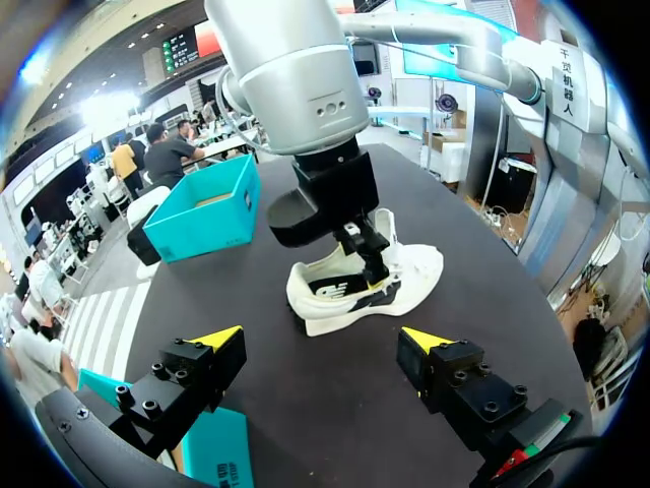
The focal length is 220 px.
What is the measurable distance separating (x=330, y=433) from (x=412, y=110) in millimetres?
2843

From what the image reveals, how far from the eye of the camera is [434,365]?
6.7 cm

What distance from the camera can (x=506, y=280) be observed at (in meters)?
0.341

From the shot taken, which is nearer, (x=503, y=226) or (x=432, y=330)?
(x=432, y=330)

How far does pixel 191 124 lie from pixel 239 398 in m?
3.834

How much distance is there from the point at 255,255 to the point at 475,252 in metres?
0.530

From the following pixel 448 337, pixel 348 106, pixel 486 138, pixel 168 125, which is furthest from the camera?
pixel 168 125

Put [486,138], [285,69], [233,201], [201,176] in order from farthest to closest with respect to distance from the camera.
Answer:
1. [486,138]
2. [201,176]
3. [233,201]
4. [285,69]

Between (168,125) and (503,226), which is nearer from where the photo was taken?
(503,226)

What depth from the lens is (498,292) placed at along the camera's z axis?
0.327m

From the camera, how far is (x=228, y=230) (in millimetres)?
501

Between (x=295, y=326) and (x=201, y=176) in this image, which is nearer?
(x=295, y=326)

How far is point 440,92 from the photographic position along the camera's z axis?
248.7 cm

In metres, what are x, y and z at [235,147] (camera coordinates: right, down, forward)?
(-0.837, -0.967, 1.766)

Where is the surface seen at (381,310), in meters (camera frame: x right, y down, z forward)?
(0.095, 0.099, 0.331)

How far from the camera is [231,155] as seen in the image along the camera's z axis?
2508 mm

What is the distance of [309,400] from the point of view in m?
0.257

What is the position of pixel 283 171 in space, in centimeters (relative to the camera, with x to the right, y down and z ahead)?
(-17.0, -34.0, 88.4)

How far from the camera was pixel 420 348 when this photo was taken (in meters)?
0.080

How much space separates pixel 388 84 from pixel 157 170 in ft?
16.781

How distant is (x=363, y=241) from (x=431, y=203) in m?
0.472

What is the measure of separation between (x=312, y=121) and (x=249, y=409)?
369 millimetres

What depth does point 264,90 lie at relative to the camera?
118mm
